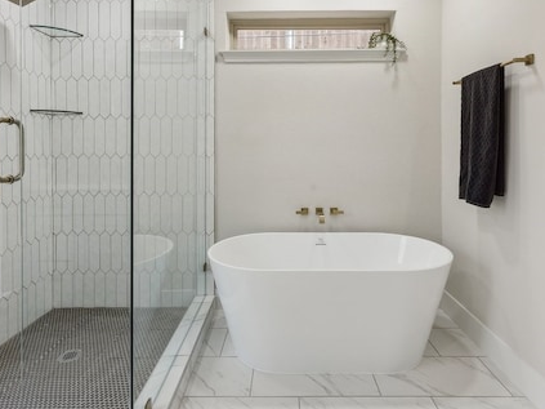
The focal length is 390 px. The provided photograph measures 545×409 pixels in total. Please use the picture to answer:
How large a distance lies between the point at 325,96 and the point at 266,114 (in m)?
0.46

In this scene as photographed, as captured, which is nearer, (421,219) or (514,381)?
(514,381)

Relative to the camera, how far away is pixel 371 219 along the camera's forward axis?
290cm

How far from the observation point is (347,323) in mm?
1991

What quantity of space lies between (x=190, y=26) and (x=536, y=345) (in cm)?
249

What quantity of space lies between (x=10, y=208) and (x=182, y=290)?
1040 millimetres

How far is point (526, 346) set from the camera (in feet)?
6.13

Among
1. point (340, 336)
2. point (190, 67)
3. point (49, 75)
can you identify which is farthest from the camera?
point (190, 67)

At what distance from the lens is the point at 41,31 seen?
1.69m

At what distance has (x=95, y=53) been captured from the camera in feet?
5.24

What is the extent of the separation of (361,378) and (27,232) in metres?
1.71

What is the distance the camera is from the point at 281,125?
113 inches

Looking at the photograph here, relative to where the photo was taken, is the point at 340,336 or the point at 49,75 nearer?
the point at 49,75

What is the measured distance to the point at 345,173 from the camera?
288 cm

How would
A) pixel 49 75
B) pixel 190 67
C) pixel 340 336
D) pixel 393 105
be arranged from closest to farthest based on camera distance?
pixel 49 75
pixel 340 336
pixel 190 67
pixel 393 105

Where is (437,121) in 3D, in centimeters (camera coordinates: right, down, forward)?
(122, -61, 284)

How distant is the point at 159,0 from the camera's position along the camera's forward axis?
181cm

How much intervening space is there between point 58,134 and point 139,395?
1.13 metres

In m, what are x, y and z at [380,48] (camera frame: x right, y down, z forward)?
(0.79, -1.13, 2.79)

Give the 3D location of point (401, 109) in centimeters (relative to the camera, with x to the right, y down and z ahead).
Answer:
(95, -70, 283)

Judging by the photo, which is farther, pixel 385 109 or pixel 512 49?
pixel 385 109

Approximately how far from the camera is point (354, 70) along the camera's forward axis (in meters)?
2.82

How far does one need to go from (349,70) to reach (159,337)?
2.16 metres
